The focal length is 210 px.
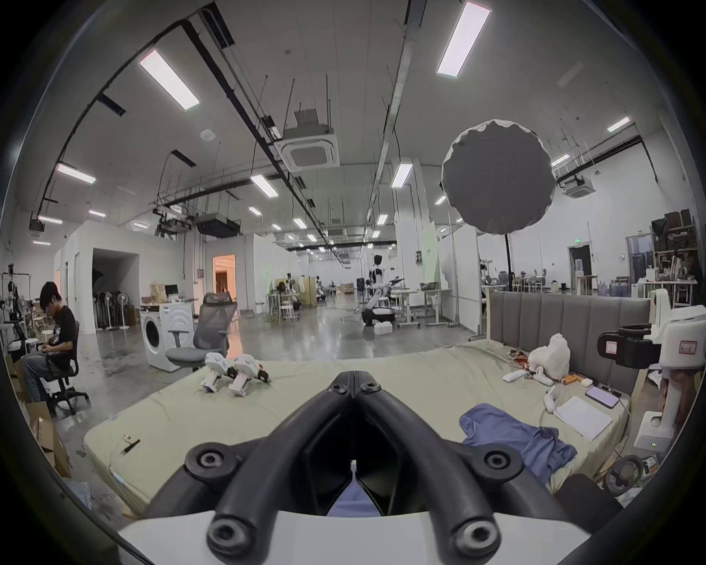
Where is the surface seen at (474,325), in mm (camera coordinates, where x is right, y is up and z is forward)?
(1905, -670, 2895)

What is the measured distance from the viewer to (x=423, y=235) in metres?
4.746

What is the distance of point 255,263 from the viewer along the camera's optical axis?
670.1cm

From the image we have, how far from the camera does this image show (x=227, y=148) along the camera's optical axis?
14.631 ft

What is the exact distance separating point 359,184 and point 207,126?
5618mm

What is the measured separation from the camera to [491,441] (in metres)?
0.389

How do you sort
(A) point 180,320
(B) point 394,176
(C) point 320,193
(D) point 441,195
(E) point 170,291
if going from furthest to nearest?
(C) point 320,193 > (D) point 441,195 > (E) point 170,291 > (B) point 394,176 > (A) point 180,320

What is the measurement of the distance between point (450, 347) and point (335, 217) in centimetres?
801.6

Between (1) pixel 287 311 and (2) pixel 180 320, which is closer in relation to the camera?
(2) pixel 180 320

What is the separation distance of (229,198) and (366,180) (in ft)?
16.905

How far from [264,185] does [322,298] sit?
456.9 centimetres

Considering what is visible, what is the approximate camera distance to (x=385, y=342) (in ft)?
10.616

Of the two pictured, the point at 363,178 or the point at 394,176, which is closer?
the point at 394,176

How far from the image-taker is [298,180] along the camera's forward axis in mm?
7051

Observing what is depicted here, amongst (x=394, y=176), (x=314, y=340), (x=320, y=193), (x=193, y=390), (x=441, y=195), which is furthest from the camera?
(x=320, y=193)

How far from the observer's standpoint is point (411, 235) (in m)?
6.213

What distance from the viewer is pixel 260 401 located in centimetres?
74.5

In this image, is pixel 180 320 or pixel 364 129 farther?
pixel 364 129

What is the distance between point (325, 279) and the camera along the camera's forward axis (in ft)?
25.762

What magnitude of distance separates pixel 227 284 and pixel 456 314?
7441 millimetres

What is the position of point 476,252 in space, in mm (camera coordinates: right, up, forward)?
(1803, 452, 2708)

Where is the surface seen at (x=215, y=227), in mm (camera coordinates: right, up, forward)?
(-4661, 1880, 5880)

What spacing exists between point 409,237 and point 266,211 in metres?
5.584
